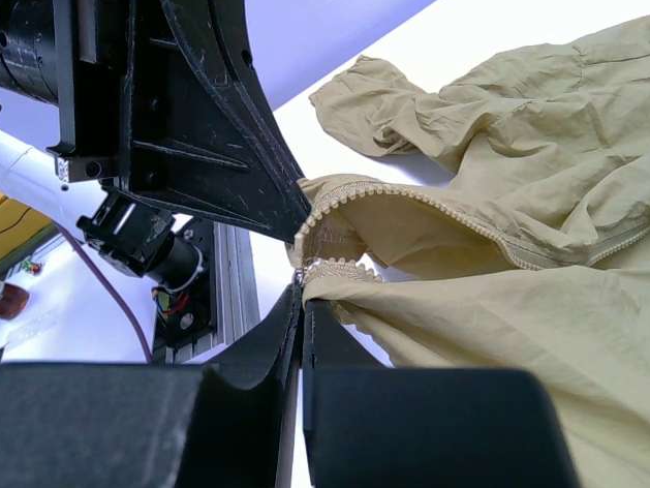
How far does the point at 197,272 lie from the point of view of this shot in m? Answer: 0.503
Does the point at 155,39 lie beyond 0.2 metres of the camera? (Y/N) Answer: N
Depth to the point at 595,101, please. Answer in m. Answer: 0.328
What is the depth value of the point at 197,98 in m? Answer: 0.155
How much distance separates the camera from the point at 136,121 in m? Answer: 0.154
